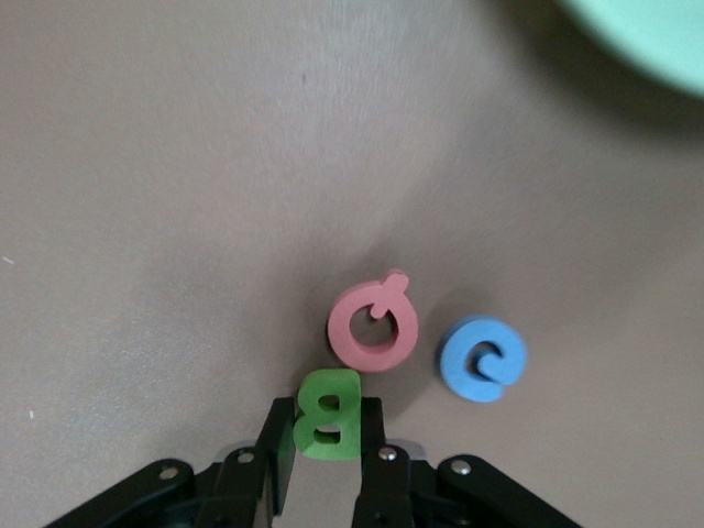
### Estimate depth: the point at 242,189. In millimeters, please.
152 mm

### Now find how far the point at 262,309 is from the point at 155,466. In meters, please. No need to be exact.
0.06 m

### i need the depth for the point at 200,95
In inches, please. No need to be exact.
6 in

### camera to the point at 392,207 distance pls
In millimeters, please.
155 mm

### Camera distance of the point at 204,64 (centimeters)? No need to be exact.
14 cm

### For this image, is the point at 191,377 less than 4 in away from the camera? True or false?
False

